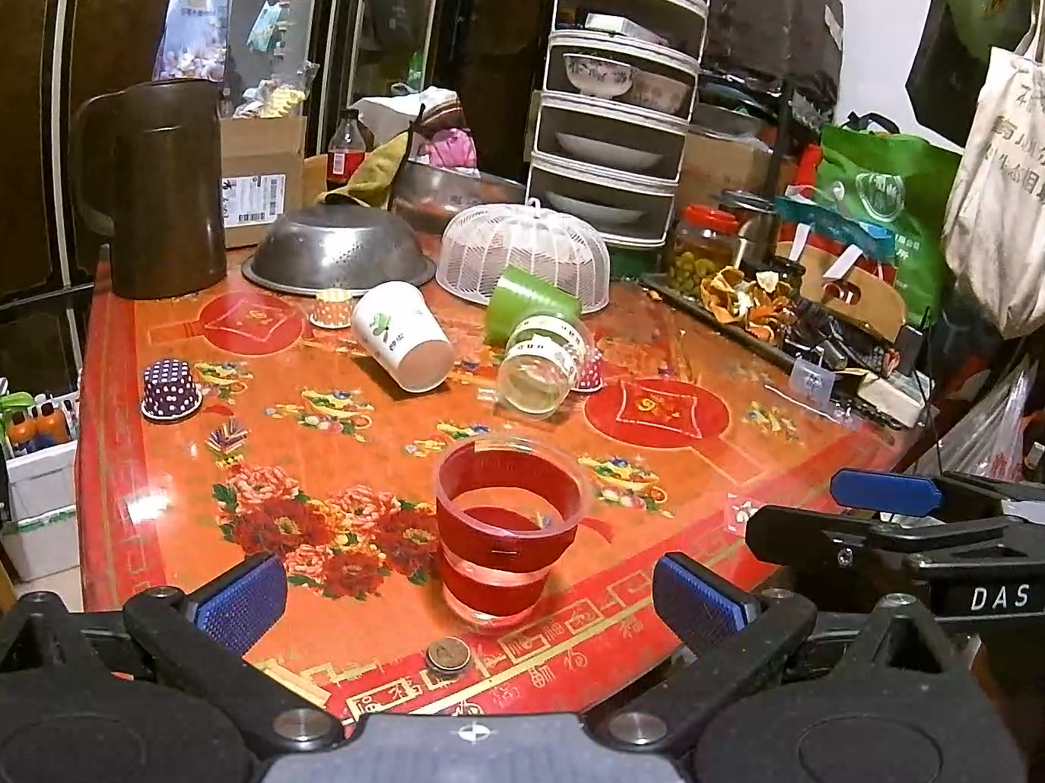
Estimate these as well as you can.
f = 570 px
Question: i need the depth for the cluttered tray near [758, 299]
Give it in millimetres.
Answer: 716 mm.

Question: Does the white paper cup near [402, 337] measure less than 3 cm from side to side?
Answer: No.

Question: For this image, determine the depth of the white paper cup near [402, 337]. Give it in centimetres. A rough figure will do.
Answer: 44 cm.

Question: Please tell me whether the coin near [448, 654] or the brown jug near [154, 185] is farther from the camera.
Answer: The brown jug.

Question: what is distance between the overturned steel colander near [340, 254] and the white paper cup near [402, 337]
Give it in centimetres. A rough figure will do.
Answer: 27 cm.

